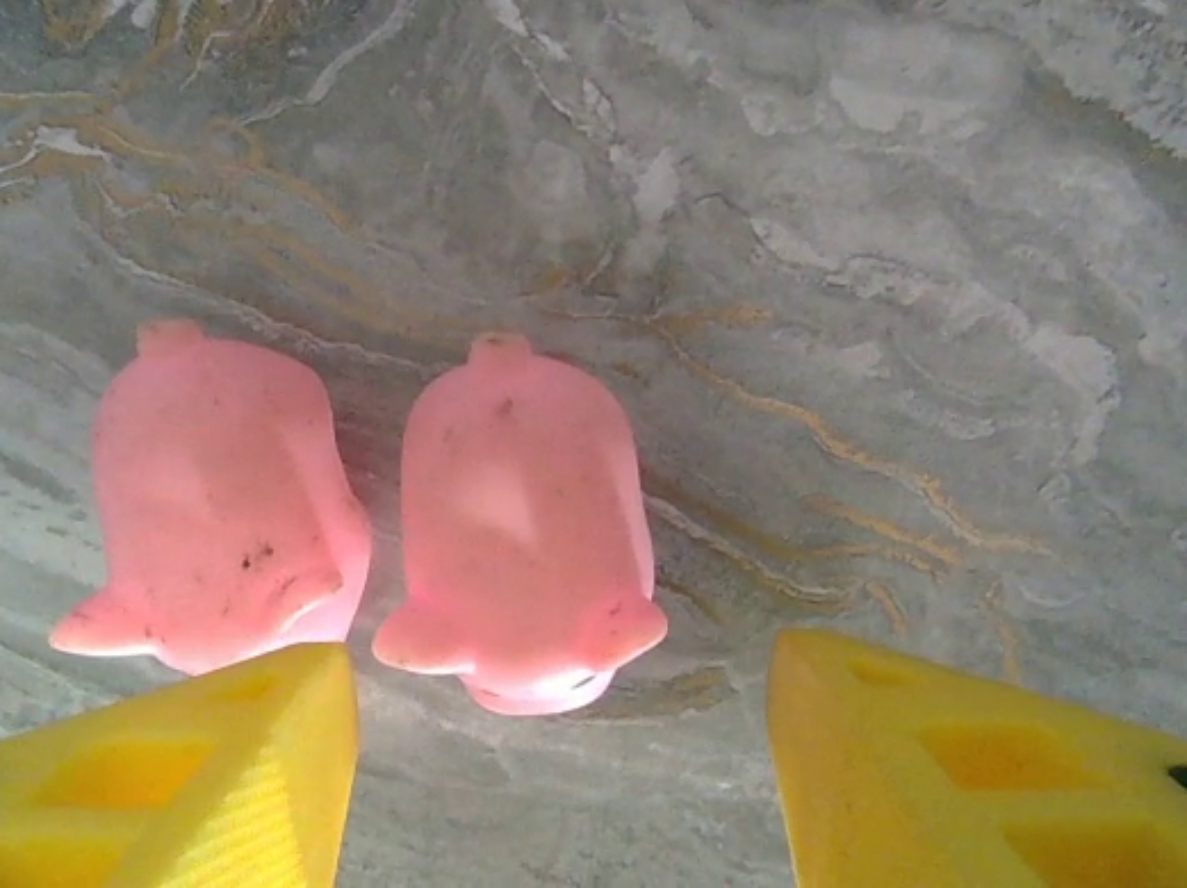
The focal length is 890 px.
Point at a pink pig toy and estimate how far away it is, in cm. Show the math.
Pixel: (238, 529)
Opposite edges: (95, 479), (369, 537)
Span in the image = sqrt((369 - 95)^2 + (537 - 479)^2) = 280 px
Real span ≈ 3.3 cm
Distance = focal length * real span / span in the image = 890 * 3.3 / 280 = 10.5 cm
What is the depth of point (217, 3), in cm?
12.5
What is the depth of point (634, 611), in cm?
10.1
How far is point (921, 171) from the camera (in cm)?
11.8
